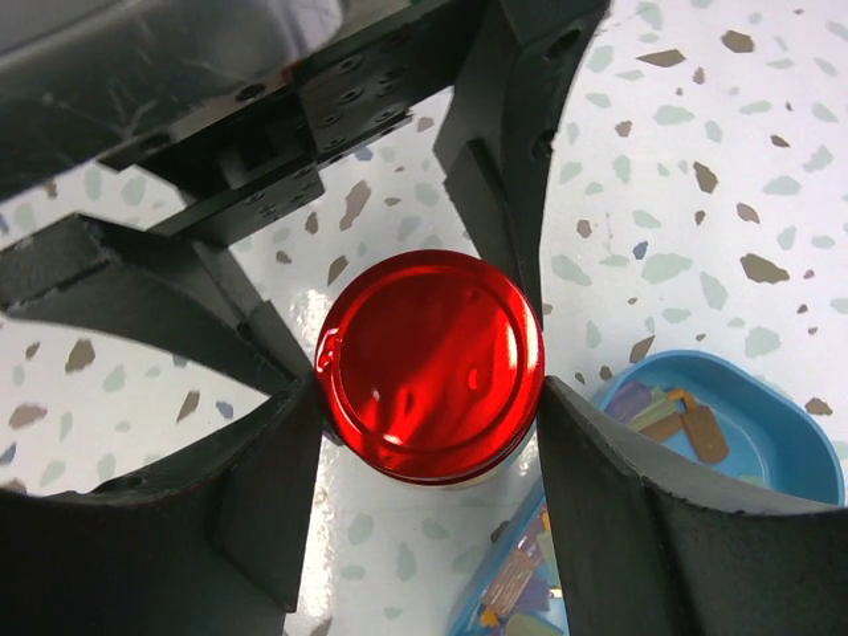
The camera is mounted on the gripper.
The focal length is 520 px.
39 mm: is the red lid wider than that?
Yep.
The red lid is how far from the camera, in mm?
138 mm.
